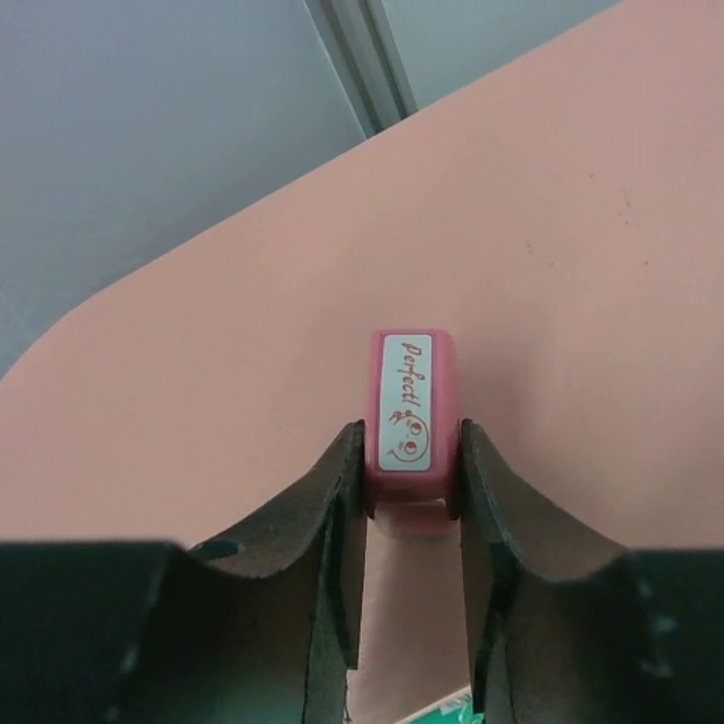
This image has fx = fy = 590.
Would the pink eraser make it through a 4.8 cm-wide passage?
=> yes
I need the length of the pink eraser. (Unit: cm) Number only.
=> 4.0
What depth would a depth sensor at the camera report for the pink eraser in cm? Number only.
=> 11.5
